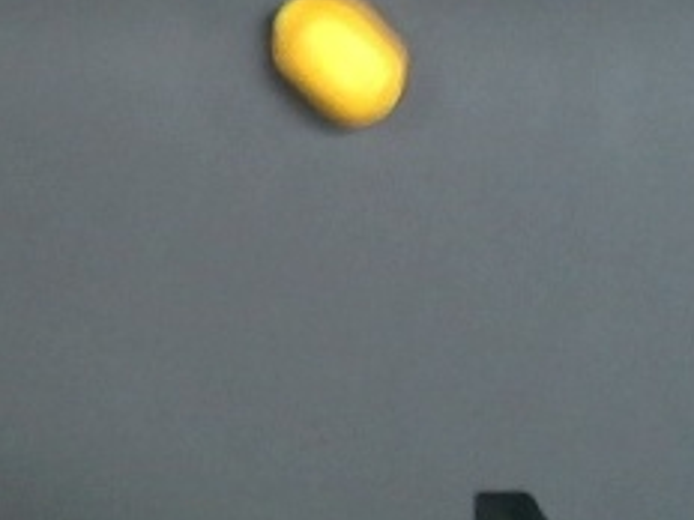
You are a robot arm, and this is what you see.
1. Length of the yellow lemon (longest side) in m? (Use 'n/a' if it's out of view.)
0.087
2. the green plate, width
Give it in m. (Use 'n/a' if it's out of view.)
n/a
